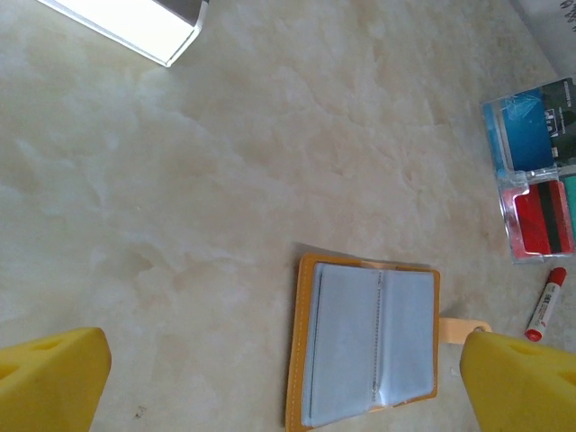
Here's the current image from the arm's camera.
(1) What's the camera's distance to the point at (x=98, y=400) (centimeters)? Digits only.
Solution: 9.0
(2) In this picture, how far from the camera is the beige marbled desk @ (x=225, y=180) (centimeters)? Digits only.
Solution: 19.3
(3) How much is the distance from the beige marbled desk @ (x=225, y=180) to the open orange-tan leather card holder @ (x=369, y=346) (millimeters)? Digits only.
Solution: 148
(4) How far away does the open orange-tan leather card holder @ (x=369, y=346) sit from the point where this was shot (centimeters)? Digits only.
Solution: 24.0
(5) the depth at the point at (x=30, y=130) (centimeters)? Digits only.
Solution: 14.0
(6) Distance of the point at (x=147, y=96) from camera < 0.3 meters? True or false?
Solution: True
